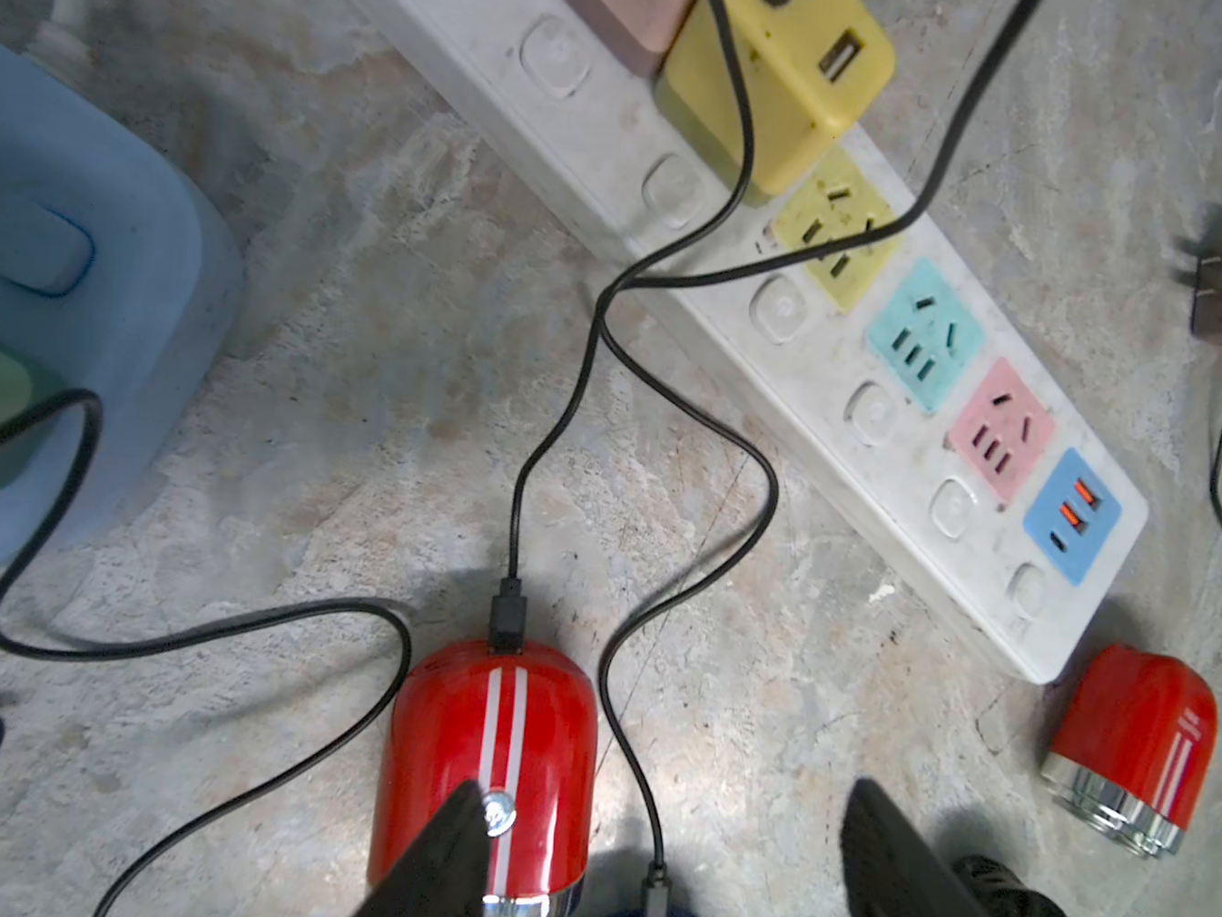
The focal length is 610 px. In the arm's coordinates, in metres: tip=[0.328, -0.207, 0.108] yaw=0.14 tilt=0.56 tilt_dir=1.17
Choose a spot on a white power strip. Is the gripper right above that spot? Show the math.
White power strip: at (559, 116)
Spot straight below the gripper: (569, 629)
Gap right in the image: about -0.007 m
Gap up in the image: about 0.130 m
Image right, in the arm's axes = (cos(yaw), sin(yaw)) = (cos(0.14), sin(0.14)) = (0.990, 0.140)
Image up, in the arm's axes = (-sin(yaw), cos(yaw)) = (-0.140, 0.990)
Move = gap right * image right + gap up * image up = -0.007 * (0.990, 0.140) + 0.130 * (-0.140, 0.990) = (-0.025, 0.128) m
Goal = tip + move = (0.328, -0.207) + (-0.025, 0.128) = (0.303, -0.079) m
Length of the move = sqrt((-0.025)^2 + 0.128^2) = 0.130 m
Lined up (within 0.02 m)? 0.130 >= 0.02, so no
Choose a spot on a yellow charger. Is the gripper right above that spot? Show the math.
Yellow charger: at (777, 62)
Spot straight below the gripper: (569, 629)
Gap right in the image: about 0.031 m
Gap up in the image: about 0.125 m
Image right, in the arm's axes = (cos(yaw), sin(yaw)) = (cos(0.14), sin(0.14)) = (0.990, 0.140)
Image up, in the arm's axes = (-sin(yaw), cos(yaw)) = (-0.140, 0.990)
Move = gap right * image right + gap up * image up = 0.031 * (0.990, 0.140) + 0.125 * (-0.140, 0.990) = (0.013, 0.128) m
Goal = tip + move = (0.328, -0.207) + (0.013, 0.128) = (0.341, -0.079) m
Length of the move = sqrt(0.013^2 + 0.128^2) = 0.129 m
Lined up (within 0.02 m)? 0.129 >= 0.02, so no
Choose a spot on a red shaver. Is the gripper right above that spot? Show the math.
Red shaver: at (491, 729)
Spot straight below the gripper: (569, 629)
Gap right in the image: about -0.024 m
Gap up in the image: about -0.014 m
Image right, in the arm's axes = (cos(yaw), sin(yaw)) = (cos(0.14), sin(0.14)) = (0.990, 0.140)
Image up, in the arm's axes = (-sin(yaw), cos(yaw)) = (-0.140, 0.990)
Move = gap right * image right + gap up * image up = -0.024 * (0.990, 0.140) + (-0.014) * (-0.140, 0.990) = (-0.022, -0.017) m
Goal = tip + move = (0.328, -0.207) + (-0.022, -0.017) = (0.306, -0.224) m
Length of the move = sqrt((-0.022)^2 + (-0.017)^2) = 0.028 m
Lined up (within 0.02 m)? 0.028 >= 0.02, so no
